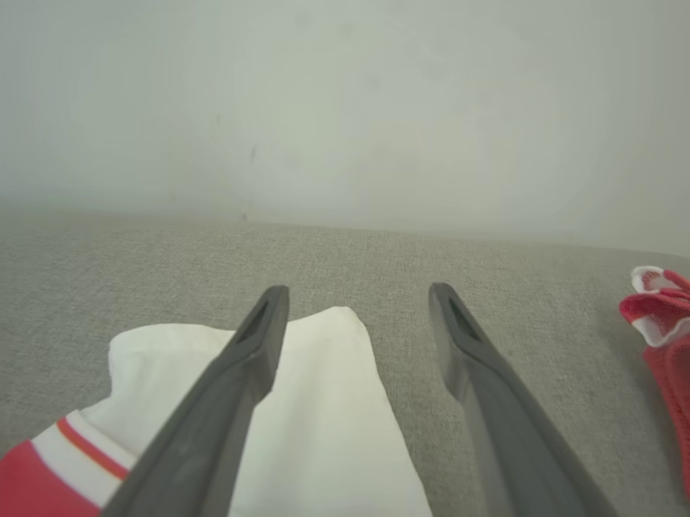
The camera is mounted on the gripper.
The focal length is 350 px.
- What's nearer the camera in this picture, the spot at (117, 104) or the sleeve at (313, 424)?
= sleeve at (313, 424)
